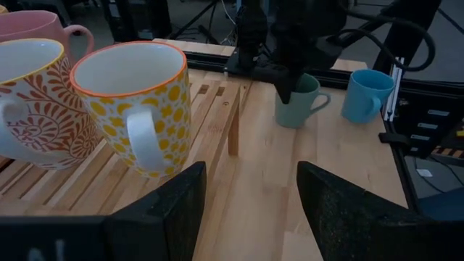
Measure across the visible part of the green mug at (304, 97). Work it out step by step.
True size ≈ 12.2 cm
Opposite edges: (276, 121), (320, 85)
Apparent size = √((320 - 276)² + (121 - 85)²) = 57 px
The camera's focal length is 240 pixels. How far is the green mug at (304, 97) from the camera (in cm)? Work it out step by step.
Depth = focal length × true size / apparent size = 240 × 12.2 / 57 = 51.4 cm
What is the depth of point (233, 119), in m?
0.381
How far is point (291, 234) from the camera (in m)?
0.357
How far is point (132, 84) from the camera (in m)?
0.210
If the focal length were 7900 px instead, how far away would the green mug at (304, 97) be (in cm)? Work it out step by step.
Depth = focal length × true size / apparent size = 7900 × 12.2 / 57 = 1690.9 cm
